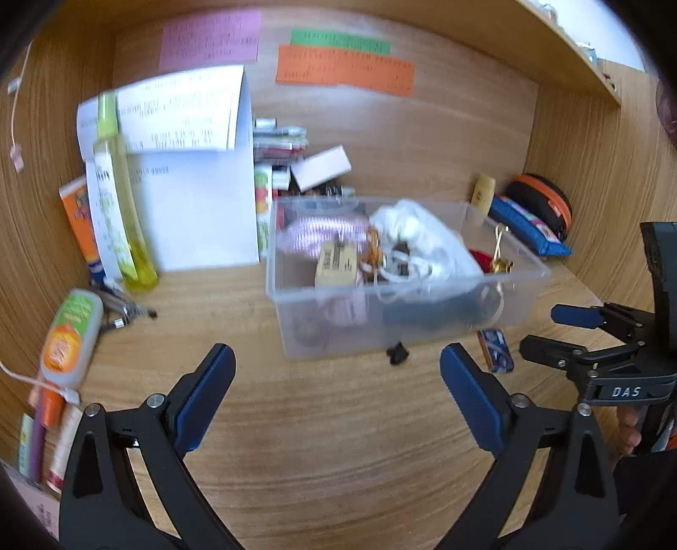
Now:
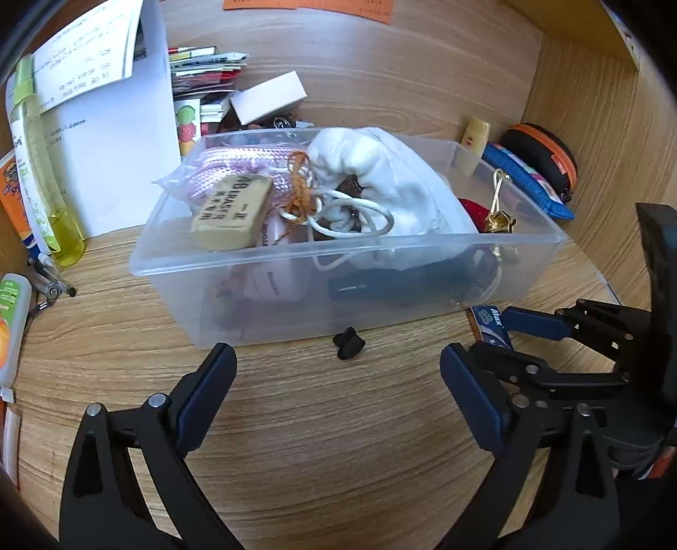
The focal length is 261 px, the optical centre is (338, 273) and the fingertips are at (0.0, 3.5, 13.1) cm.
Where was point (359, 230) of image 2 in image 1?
[407, 276]
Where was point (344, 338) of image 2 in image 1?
[394, 350]
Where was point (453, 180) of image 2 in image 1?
[466, 234]
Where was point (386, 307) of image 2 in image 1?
[423, 329]
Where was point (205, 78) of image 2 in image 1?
[278, 153]
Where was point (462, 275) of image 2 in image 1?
[473, 305]
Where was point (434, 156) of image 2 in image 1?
[451, 215]
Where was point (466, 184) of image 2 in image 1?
[477, 234]
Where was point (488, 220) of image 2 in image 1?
[492, 265]
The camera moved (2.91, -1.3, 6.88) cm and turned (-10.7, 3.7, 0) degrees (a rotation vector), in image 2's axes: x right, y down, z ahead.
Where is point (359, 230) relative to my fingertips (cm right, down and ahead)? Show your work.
In image 1: (407, 276)
Lens distortion: too large to triangulate
Depth ≈ 11.7 cm
Right of the camera = (x - centre x) × depth / focal length = (359 - 338) × 11.7 / 261 = 0.9 cm
Down from the camera = (y - centre y) × depth / focal length = (230 - 273) × 11.7 / 261 = -1.9 cm
From the fingertips = (right, down, depth) - fingertips = (0.9, -1.9, 11.7) - (0.0, 3.5, 13.1) = (0.9, -5.4, -1.4) cm
Between the fingers? no
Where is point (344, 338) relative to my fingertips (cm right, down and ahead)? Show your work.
In image 1: (394, 350)
Lens distortion: small
With the camera's turn undone = (394, 350) rotated by (10.7, -3.7, 0) degrees = (375, 299)
Shift in y = 299 - 338 = -39 px
Pixels from centre = 299 - 273 = 26 px
Depth = (focal length × move down - pixels from centre × move ahead) / shift = (261 × (-1.3) - 26 × 6.88) / (-39) = (-339.3 - 178.88) / (-39) = -518.18 / (-39) = 13.3 cm
Right of the camera = (x - centre x) × depth / focal length = (344 - 338) × 13.3 / 261 = 0.3 cm
Down from the camera = (y - centre y) × depth / focal length = (338 - 273) × 13.3 / 261 = 3.3 cm
From the fingertips = (right, down, depth) - fingertips = (0.3, 3.3, 13.3) - (0.0, 3.5, 13.1) = (0.3, -0.2, 0.2) cm
Between the fingers? yes
